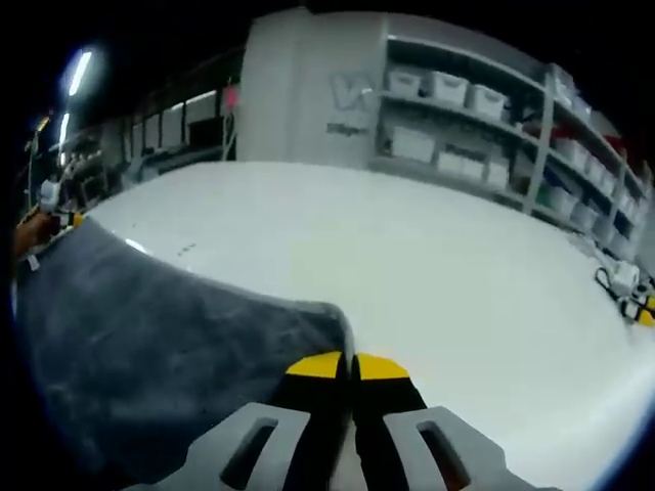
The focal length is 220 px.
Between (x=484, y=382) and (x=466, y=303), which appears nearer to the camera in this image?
(x=484, y=382)

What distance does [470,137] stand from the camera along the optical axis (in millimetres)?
1737

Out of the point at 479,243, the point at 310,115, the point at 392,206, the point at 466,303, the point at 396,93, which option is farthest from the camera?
the point at 310,115

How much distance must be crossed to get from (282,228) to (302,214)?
0.05m

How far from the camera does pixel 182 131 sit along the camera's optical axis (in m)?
2.72

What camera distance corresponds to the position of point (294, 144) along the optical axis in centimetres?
220.9

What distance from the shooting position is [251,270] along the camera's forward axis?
0.19m

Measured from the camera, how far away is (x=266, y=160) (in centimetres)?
221.0

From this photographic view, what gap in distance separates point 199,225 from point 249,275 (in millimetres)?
151

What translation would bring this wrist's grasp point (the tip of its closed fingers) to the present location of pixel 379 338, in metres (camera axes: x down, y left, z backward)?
(0.000, -0.015, -0.010)

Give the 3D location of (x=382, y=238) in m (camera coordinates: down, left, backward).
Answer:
(-0.021, -0.051, -0.262)

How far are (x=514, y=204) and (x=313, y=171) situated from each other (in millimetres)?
2446

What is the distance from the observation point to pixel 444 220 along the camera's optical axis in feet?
1.14

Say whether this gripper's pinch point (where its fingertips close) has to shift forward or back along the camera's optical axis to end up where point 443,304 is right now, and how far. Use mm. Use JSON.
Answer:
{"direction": "forward", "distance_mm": 42}

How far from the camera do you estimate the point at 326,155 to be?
223.7 centimetres

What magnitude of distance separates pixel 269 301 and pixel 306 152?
243.6cm

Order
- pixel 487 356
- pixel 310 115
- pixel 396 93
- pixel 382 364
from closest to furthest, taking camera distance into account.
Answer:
pixel 382 364
pixel 487 356
pixel 396 93
pixel 310 115

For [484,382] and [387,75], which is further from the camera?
[387,75]

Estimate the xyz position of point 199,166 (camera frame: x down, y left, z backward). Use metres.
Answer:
(-0.375, 0.590, -0.706)

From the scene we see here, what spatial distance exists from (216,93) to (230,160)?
163.7 centimetres

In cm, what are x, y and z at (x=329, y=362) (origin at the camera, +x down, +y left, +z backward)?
(5.2, 0.6, -9.7)

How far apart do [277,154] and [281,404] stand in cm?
252.5

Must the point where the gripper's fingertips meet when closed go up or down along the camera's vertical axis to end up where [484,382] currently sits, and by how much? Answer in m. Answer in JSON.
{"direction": "down", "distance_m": 0.029}

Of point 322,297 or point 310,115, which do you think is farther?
point 310,115

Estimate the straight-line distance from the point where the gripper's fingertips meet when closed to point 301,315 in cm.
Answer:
4.3

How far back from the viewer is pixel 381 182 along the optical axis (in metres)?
0.54

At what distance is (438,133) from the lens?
1.82 meters
